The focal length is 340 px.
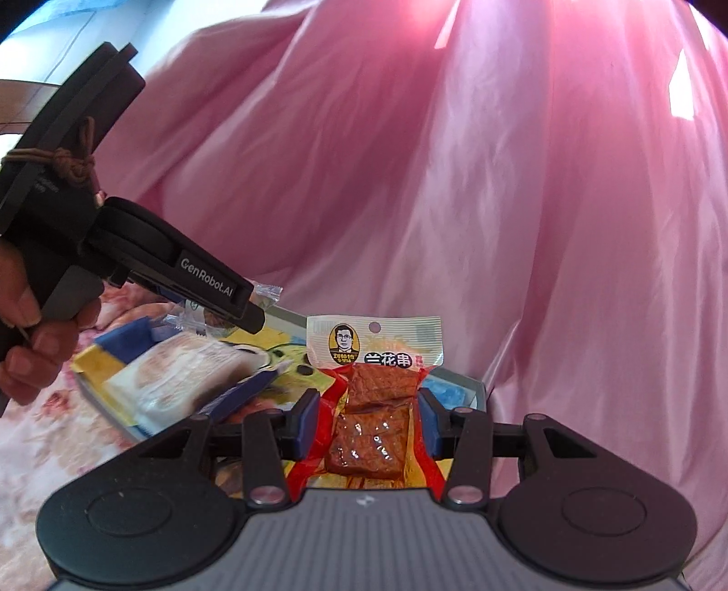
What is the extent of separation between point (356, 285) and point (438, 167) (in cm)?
18.7

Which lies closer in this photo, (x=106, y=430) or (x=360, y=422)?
(x=360, y=422)

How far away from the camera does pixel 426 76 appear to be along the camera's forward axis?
0.438 meters

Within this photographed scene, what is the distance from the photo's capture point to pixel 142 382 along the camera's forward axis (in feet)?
0.757

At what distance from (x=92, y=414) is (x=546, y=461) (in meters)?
0.382

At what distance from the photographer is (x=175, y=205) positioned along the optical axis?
1.183 feet

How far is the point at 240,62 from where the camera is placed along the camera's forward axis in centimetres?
33.7

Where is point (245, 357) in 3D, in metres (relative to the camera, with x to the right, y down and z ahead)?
(-0.112, 0.037, 0.294)

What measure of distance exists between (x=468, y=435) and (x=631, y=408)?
0.391 meters

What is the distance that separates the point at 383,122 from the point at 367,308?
30.2 cm

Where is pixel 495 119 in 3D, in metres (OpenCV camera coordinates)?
(0.135, -0.209, 0.294)

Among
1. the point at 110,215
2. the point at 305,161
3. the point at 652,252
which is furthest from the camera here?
the point at 305,161

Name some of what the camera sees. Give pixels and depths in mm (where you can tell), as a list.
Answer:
- red tofu snack pack (373, 409): 132 mm
- white wrapped cake (182, 378): 251 mm
- clear biscuit wrapper (266, 293)
- box (479, 390): 350 mm

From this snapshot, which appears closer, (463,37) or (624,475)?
(624,475)

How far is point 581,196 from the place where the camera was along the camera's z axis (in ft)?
1.132

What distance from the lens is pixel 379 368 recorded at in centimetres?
15.0

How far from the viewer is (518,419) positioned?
308 millimetres

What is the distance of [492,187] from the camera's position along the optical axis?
1.034 feet
